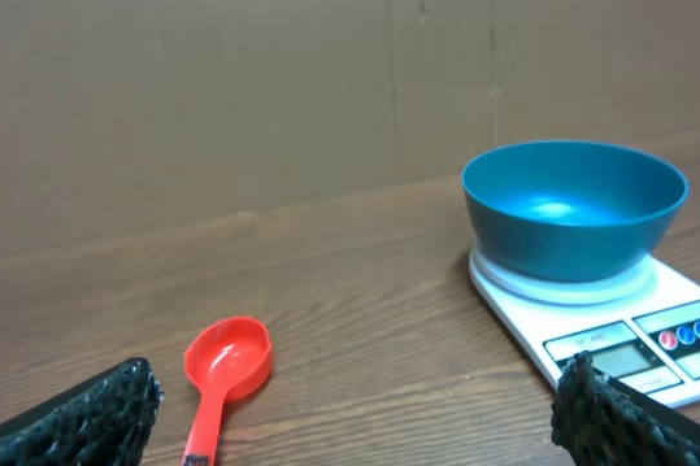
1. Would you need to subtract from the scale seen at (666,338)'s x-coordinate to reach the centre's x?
Yes
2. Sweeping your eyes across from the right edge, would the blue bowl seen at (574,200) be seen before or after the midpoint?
Before
